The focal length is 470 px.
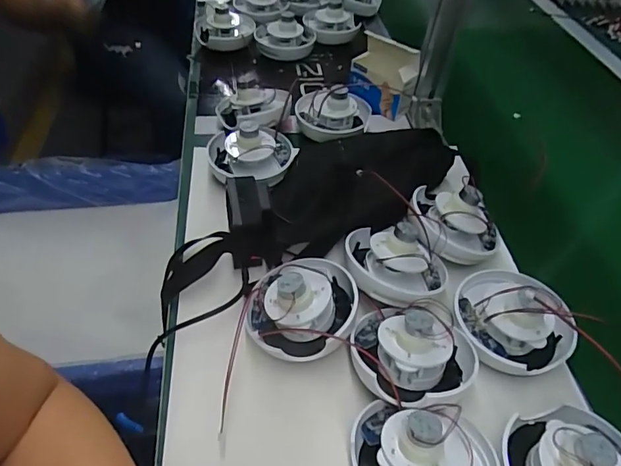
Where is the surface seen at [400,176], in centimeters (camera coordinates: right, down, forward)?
(10.9, -6.9, 57.6)

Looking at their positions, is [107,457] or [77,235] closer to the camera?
[107,457]

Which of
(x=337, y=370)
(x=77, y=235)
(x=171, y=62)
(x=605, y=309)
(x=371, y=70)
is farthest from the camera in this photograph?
(x=171, y=62)

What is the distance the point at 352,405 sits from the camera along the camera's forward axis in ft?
1.331

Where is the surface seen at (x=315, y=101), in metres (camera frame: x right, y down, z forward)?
(0.006, -0.179, 0.634)

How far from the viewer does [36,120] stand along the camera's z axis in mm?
1499

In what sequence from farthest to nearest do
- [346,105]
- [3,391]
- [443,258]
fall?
[346,105], [443,258], [3,391]

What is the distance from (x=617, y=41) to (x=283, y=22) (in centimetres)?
67.7

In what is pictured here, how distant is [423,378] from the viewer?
0.399 m

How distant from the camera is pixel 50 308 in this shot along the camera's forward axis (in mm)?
1006

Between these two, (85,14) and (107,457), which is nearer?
(107,457)

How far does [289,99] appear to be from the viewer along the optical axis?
2.103 feet

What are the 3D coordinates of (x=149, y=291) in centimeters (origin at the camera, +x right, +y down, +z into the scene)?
(-36.5, 13.3, 103.5)

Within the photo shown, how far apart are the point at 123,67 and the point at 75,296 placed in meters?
0.619

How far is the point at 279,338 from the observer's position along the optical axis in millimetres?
414

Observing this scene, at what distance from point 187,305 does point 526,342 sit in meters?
0.325

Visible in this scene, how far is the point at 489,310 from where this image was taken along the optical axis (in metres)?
0.438

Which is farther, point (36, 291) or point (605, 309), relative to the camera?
point (36, 291)

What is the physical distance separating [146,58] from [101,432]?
40.29 inches

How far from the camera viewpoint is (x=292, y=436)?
0.415 m

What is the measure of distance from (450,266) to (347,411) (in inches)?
8.02

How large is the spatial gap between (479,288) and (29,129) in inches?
62.31

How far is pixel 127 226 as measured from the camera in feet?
3.207
